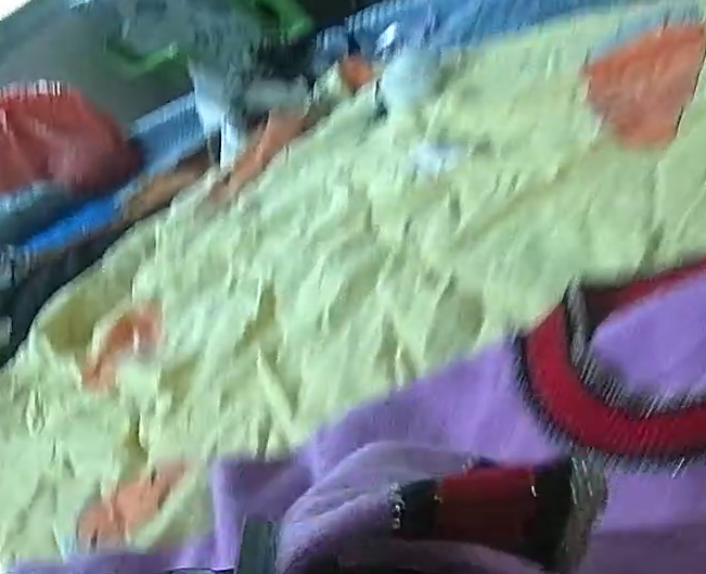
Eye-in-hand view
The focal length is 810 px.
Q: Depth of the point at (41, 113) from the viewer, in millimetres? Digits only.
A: 1503
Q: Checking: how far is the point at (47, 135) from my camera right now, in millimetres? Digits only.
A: 1474
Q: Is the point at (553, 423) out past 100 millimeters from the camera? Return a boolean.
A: True
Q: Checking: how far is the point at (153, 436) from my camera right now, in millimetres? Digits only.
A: 456
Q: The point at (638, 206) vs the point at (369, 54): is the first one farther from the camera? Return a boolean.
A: False
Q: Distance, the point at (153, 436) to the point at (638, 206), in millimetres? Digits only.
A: 294
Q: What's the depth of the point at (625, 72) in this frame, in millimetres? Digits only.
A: 487
